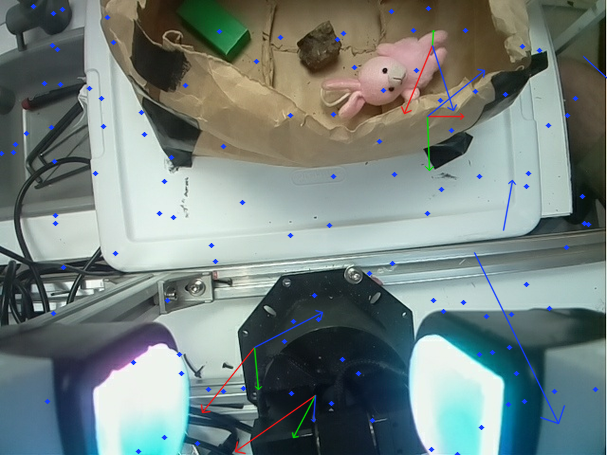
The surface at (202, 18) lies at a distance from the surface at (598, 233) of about 17 in.
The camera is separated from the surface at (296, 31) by 12 in.
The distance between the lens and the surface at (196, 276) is 11 in.
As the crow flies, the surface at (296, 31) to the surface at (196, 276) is 10 in.
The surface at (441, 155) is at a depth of 11 in.
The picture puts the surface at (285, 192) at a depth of 11 in.
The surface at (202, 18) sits 11 in from the camera.
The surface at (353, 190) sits 11 in from the camera.
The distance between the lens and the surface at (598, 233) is 11 in.
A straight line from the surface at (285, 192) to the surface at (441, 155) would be 6 in long.
